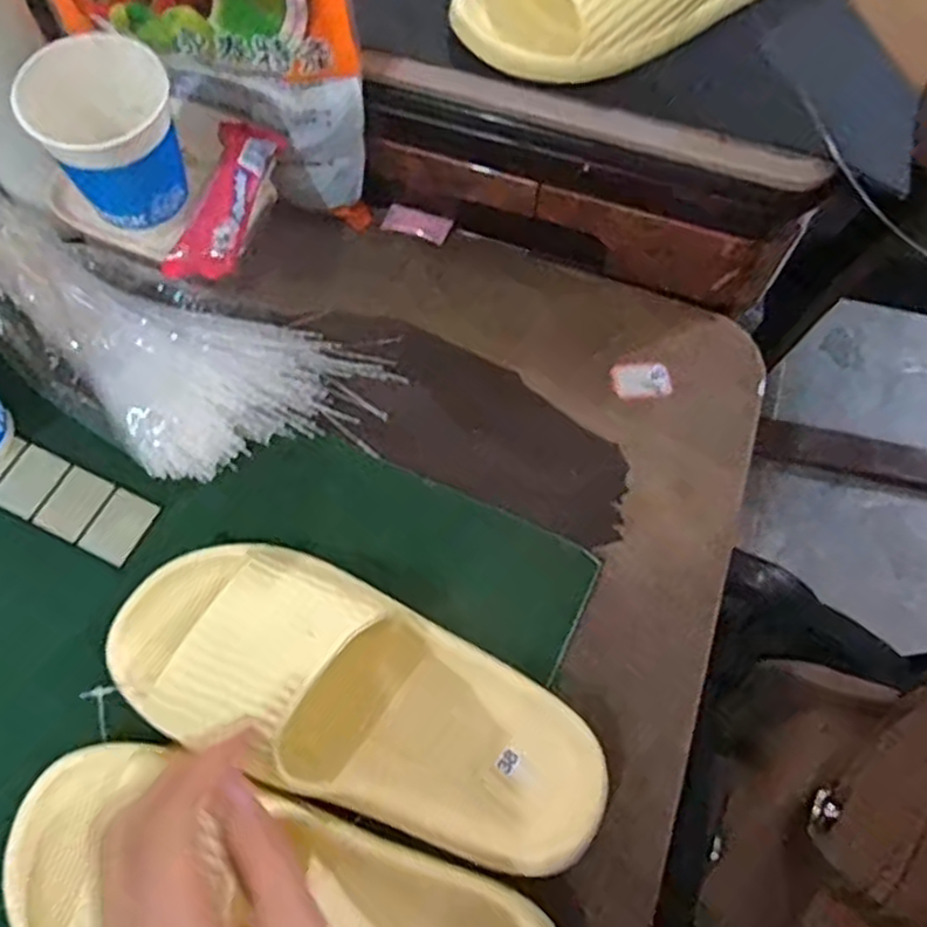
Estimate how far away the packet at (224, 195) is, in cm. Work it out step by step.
Edges: (257, 125), (192, 278)
Real span across the view ~ 9.3 cm
Apparent span = sqrt((257 - 192)**2 + (278 - 125)**2) = 166 px
Focal length ~ 780 px
Distance from the camera = focal length * real span / apparent span = 780 * 9.3 / 166 = 43.7 cm
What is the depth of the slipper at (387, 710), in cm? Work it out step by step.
Edges: (128, 596), (600, 821)
Real span across the view ~ 24.9 cm
Apparent span = sqrt((600 - 128)**2 + (821 - 596)**2) = 523 px
Distance from the camera = focal length * real span / apparent span = 780 * 24.9 / 523 = 37.1 cm
